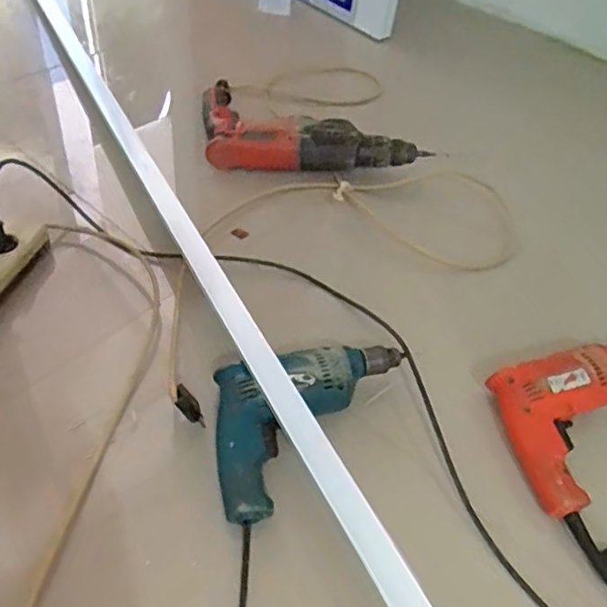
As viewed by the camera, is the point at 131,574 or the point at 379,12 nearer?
the point at 131,574

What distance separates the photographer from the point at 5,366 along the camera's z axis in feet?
2.398

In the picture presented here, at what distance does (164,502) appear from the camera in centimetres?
60.7

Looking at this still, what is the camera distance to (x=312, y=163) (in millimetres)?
994

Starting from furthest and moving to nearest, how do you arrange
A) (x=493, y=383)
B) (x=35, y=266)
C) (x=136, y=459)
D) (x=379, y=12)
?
(x=379, y=12), (x=35, y=266), (x=493, y=383), (x=136, y=459)

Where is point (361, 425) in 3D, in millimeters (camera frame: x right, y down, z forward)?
(68, 142, 713)

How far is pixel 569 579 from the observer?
0.594 meters

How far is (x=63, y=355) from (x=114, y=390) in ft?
0.300

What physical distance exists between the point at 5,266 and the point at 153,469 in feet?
1.081

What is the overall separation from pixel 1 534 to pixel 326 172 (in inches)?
27.03

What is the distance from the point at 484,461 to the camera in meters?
0.675

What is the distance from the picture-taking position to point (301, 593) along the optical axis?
55.1cm

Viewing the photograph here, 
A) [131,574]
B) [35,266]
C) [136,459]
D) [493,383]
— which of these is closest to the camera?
[131,574]

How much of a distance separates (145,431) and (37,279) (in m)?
0.275

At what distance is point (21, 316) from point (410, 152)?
2.090 ft

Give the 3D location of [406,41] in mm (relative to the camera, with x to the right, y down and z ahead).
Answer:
(221, -564, 1322)

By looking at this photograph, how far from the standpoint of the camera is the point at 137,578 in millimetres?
557

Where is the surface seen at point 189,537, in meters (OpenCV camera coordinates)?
(-0.108, 0.224, 0.586)

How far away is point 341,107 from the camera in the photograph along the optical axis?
4.041ft

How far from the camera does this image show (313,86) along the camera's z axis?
4.065ft

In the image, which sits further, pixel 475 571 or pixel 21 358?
pixel 21 358

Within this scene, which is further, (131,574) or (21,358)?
(21,358)

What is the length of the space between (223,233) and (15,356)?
325 millimetres
